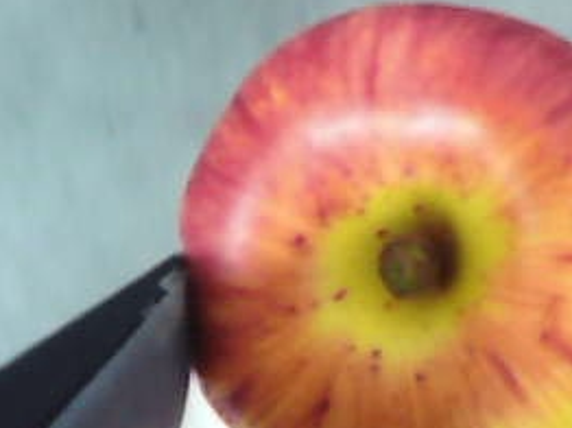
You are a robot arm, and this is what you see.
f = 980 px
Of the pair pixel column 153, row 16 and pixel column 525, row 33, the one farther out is pixel column 153, row 16.
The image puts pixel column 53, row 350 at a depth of 10.6 centimetres.
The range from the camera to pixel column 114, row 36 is 35.5 centimetres.
